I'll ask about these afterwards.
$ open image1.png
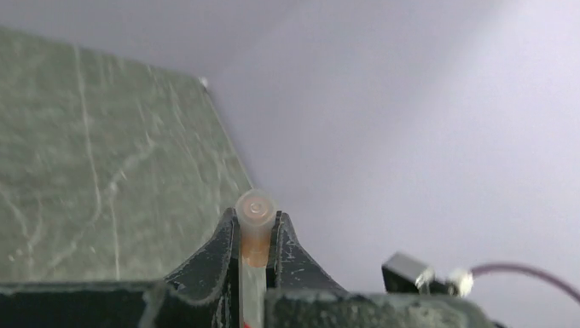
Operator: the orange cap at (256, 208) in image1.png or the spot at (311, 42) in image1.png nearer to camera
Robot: orange cap at (256, 208) in image1.png
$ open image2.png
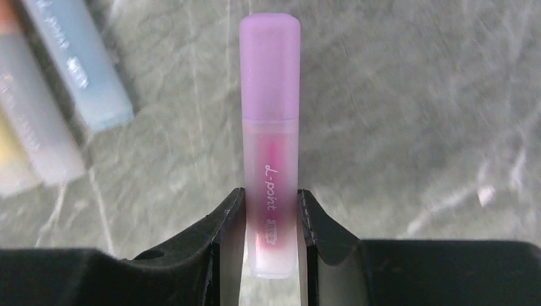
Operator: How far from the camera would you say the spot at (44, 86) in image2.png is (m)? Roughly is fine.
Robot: 0.16
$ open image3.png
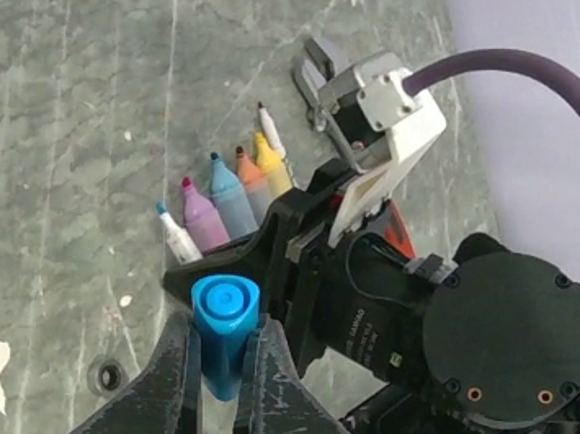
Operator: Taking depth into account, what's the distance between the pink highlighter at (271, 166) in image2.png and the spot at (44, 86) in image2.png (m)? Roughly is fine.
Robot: 0.12
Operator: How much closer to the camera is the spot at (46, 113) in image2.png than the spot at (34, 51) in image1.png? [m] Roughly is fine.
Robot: 0.39
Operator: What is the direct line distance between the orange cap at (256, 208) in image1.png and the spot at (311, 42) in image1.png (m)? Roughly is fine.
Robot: 0.79
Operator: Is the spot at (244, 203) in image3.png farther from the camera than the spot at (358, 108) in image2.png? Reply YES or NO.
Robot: YES
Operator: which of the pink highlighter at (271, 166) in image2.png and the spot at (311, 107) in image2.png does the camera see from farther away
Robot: spot at (311, 107) in image2.png
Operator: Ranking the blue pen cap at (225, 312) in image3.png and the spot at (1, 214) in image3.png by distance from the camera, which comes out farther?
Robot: spot at (1, 214) in image3.png
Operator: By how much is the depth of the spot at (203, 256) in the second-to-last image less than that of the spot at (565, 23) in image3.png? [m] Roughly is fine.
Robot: 0.69
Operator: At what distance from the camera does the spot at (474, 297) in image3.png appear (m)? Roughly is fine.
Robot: 0.24
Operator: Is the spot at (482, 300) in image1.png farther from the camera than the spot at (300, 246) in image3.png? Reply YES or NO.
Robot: YES
